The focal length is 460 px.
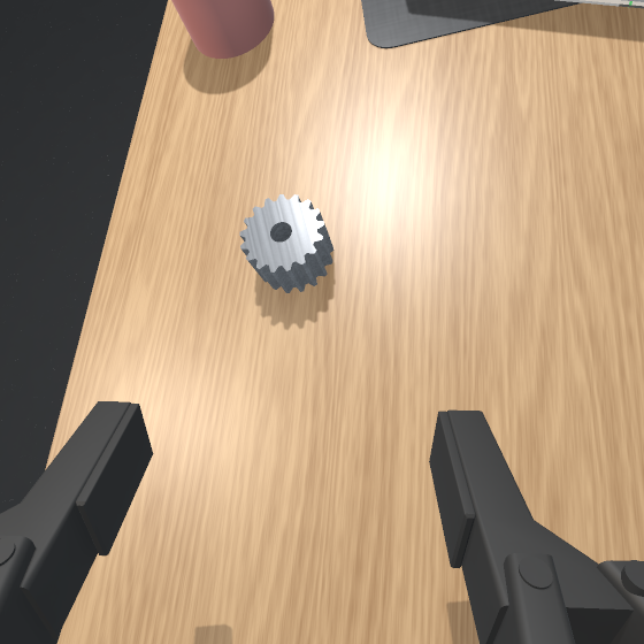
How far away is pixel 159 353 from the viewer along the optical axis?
0.595 ft

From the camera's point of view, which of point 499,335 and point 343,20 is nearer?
point 499,335

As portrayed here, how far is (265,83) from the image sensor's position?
0.214 metres

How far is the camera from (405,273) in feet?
0.561

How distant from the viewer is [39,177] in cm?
155.8

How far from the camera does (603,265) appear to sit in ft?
0.517

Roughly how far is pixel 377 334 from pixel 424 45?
0.436ft

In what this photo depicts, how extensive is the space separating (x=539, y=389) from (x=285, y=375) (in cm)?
8.6

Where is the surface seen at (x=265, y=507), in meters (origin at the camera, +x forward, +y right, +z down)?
(0.155, -0.019, 0.062)

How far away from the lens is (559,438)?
0.472 ft

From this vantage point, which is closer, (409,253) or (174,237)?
(409,253)

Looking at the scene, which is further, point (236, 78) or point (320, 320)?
point (236, 78)

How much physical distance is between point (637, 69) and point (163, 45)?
215 mm

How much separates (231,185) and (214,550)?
0.143 meters

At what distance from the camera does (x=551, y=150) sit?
0.175 metres

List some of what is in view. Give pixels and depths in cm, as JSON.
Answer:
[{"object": "gear", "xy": [291, 254], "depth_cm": 16.1}]

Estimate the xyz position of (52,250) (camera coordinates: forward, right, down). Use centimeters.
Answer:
(144.8, -84.5, -22.5)

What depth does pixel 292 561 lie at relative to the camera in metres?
0.148
